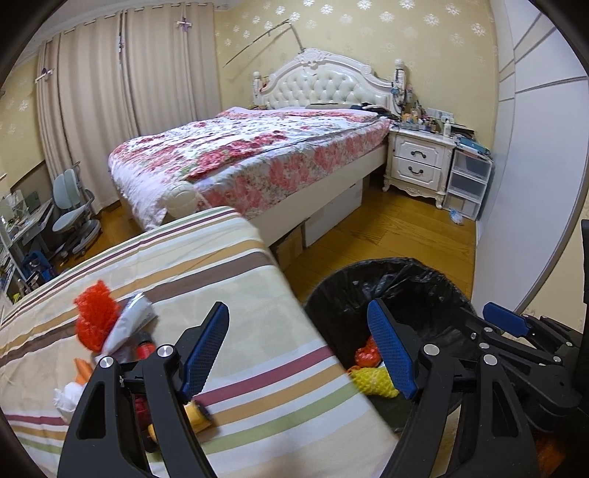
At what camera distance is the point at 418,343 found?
0.076 m

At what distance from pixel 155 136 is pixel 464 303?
222.7 cm

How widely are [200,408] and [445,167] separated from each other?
182.5 centimetres

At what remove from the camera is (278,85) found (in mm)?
2159

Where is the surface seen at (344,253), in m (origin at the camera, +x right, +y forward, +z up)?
(0.252, 1.209, -0.036)

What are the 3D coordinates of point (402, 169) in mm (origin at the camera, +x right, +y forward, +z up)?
(825, 1558, 611)

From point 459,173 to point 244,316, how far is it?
1.786 m

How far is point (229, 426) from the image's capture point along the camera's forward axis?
0.410 ft

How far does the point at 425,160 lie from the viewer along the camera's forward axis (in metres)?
1.400

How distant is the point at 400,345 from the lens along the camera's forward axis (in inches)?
3.05

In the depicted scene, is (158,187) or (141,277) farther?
(158,187)

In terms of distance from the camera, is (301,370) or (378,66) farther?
(378,66)

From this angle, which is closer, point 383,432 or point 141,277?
point 383,432

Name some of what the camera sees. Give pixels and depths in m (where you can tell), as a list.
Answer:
- desk chair (74, 217)
- white scrap (66, 395)
- white nightstand (419, 165): 1.453 m
- yellow roll (196, 413): 0.115 m
- bin (367, 279): 0.353 m
- red foam net (93, 323)

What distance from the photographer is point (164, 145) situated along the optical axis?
3.842ft

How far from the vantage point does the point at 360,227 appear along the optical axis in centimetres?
139.6

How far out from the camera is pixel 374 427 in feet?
0.400

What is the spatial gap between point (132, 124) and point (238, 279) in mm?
2806
